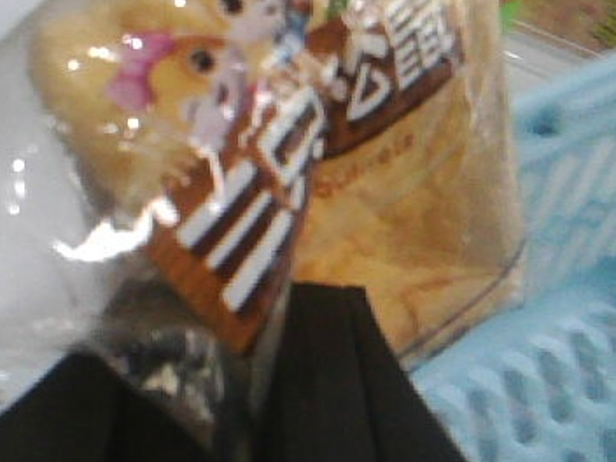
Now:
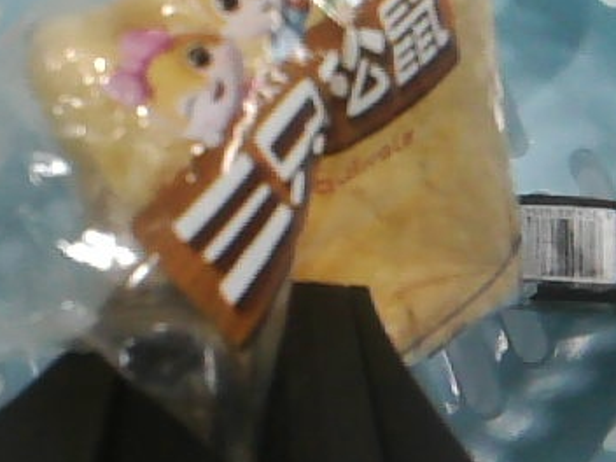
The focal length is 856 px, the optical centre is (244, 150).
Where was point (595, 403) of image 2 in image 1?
out of view
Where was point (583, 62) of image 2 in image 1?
out of view
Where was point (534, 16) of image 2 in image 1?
out of view
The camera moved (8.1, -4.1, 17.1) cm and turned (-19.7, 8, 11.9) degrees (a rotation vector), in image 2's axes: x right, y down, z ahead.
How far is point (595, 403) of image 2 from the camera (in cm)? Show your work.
Match in image 1: out of view, so can't triangulate
Estimated depth ≈ 24.8 cm
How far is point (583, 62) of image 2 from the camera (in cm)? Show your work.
Match in image 1: out of view, so can't triangulate
Estimated depth ≈ 28.8 cm
